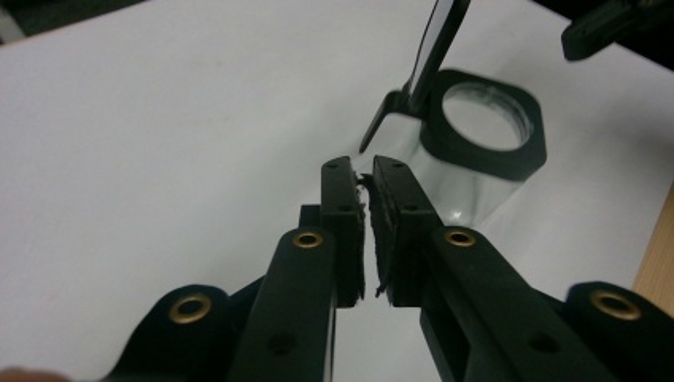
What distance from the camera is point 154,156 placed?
0.257 meters

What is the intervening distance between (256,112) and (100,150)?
121 mm

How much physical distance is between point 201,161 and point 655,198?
1.342 feet

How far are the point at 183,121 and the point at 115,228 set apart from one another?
101 millimetres

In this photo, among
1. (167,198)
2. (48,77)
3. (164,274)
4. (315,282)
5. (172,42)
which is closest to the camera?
(315,282)

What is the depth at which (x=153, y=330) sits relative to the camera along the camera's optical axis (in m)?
0.054

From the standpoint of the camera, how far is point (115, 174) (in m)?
0.244

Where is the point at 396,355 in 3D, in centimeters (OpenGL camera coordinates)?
(3.7, -10.0, -20.7)

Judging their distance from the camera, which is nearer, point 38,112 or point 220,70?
point 38,112

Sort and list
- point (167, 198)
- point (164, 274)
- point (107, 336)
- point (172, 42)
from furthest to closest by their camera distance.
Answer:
point (172, 42), point (167, 198), point (164, 274), point (107, 336)

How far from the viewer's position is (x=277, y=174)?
0.874 feet

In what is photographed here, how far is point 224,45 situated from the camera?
343mm

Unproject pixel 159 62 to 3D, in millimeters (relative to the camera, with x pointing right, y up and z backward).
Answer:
(-161, 117, -314)

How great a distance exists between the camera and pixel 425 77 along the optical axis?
188mm

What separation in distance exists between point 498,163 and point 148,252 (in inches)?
8.58

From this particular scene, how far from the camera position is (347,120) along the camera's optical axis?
12.26 inches

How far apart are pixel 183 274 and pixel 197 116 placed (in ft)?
0.446

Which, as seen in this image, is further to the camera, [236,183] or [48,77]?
[48,77]

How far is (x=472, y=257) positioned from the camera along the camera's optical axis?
0.069 meters

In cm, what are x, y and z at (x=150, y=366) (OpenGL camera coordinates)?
(-2.6, -2.5, -4.8)

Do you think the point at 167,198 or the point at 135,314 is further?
the point at 167,198

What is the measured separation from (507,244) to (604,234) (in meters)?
0.096

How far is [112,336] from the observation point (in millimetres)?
187
